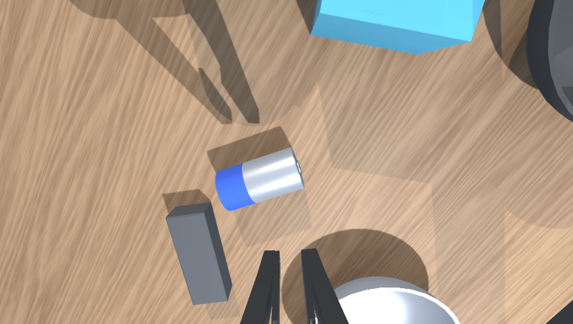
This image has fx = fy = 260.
how much further back is the block near (200, 252) compared to the battery near (259, 179)
In inches, please. Answer: ~1.2 in
how much further back is point (296, 271) compared to point (66, 57)
In inches, please. Answer: ~2.1 in
Depth reading at point (568, 36), in inches? Answer: ~7.1 in
What's the range from the camera to point (298, 117), in inches? Answer: ~8.0 in
